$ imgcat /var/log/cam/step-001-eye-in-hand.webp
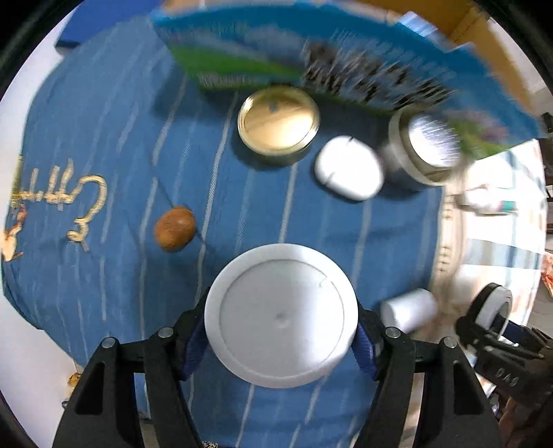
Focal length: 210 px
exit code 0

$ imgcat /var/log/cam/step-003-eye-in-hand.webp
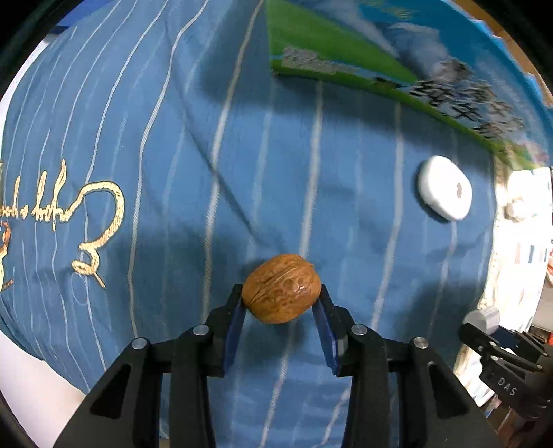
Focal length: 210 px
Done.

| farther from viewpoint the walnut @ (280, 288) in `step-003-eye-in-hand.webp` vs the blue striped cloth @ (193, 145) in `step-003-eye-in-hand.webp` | blue striped cloth |
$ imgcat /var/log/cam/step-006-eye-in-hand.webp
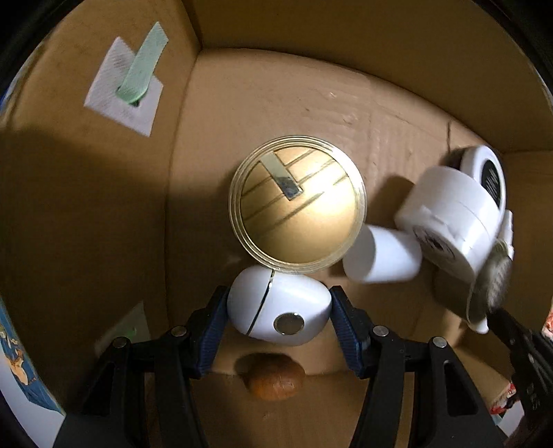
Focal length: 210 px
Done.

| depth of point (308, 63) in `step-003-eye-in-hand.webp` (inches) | 4 |
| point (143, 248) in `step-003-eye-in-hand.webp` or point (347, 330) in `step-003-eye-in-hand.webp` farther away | point (143, 248) in `step-003-eye-in-hand.webp` |
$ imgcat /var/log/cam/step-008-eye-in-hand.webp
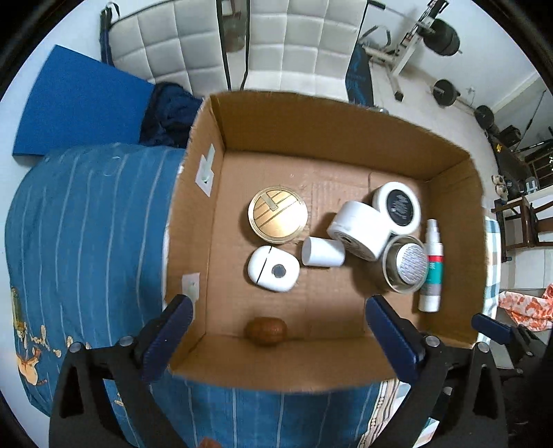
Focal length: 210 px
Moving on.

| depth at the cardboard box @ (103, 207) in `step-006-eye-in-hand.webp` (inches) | 2 |
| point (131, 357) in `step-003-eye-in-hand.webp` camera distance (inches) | 2 |
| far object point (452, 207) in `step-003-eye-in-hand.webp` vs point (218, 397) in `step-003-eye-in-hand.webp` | point (218, 397) in `step-003-eye-in-hand.webp` |
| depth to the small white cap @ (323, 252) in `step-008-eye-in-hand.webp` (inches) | 9 |
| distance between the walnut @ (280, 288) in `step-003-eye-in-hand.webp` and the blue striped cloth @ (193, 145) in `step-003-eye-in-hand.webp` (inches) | 4 |
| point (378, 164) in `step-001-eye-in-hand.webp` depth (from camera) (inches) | 7 |
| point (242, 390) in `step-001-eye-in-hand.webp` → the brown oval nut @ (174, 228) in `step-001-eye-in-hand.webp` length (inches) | 8 |
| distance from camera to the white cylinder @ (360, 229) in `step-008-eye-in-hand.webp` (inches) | 8 |
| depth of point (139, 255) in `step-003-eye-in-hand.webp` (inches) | 5 |
